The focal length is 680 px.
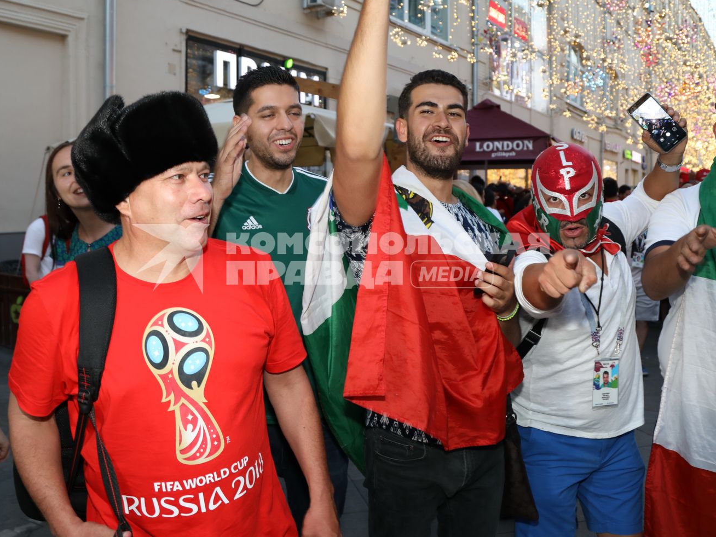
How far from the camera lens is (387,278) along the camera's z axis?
2.12 m

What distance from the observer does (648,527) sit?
290 cm

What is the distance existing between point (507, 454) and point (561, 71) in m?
22.5

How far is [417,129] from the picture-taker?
8.41 feet

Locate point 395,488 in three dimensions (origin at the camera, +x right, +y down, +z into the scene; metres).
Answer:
(0.13, 0.75, 2.32)

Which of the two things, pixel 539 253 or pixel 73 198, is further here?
pixel 73 198

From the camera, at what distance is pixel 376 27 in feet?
5.75

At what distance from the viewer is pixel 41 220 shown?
4.15 m

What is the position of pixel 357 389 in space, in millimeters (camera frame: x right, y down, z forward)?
(-2, 374, 2098)

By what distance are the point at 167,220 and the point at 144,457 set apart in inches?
24.4

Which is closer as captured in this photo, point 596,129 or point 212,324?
point 212,324

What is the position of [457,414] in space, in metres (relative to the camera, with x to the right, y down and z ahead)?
(0.33, 0.49, 2.27)

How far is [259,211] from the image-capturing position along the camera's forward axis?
289 cm

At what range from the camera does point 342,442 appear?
252 centimetres

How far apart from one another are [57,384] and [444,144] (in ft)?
5.07

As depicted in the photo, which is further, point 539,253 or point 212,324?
point 539,253

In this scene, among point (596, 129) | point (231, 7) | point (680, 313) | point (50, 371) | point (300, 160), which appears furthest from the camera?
point (596, 129)

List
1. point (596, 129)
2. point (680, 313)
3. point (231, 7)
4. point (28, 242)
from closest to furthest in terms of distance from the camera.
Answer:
1. point (680, 313)
2. point (28, 242)
3. point (231, 7)
4. point (596, 129)

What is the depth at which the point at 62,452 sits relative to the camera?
73.7 inches

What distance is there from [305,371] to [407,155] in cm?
94

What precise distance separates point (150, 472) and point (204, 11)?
31.3 ft

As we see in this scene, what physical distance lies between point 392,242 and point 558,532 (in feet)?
4.79

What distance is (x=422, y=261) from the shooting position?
2.23 m
